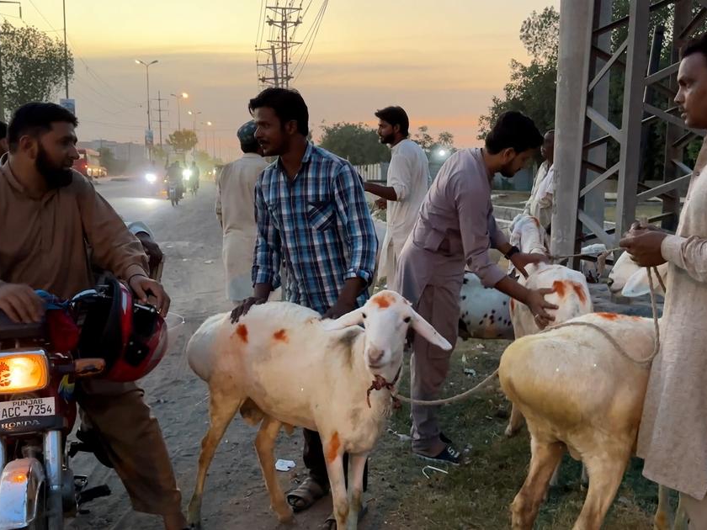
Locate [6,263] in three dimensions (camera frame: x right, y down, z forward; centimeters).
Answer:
(-159, -1, 331)

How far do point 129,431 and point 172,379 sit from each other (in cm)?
346

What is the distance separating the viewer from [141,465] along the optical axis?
3.55m

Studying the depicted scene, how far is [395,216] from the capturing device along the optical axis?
7.82 meters

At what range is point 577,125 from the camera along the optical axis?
812cm

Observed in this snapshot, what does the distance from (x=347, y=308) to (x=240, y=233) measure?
113 inches

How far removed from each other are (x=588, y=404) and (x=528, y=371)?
0.28 m

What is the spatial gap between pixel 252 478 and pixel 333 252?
1.69m

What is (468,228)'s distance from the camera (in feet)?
14.5

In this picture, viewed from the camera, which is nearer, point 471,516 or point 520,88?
point 471,516

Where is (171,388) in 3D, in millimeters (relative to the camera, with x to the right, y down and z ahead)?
(-1681, 1139, 6638)

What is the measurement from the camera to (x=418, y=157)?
749 centimetres

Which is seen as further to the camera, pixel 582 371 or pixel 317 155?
pixel 317 155

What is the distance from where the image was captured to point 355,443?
3692mm

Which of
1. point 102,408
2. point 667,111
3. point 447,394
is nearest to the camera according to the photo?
point 102,408

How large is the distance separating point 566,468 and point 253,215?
11.3ft

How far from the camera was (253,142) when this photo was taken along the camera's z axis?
6517 mm

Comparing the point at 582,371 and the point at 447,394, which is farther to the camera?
the point at 447,394

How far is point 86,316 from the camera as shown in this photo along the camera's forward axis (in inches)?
118

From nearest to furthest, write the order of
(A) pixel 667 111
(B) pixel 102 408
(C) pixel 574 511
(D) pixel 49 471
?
(D) pixel 49 471, (B) pixel 102 408, (C) pixel 574 511, (A) pixel 667 111

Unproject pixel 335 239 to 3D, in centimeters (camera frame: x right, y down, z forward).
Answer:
(-11, -15, 423)

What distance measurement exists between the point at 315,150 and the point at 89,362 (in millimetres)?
1950

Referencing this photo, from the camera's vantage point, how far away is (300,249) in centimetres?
425
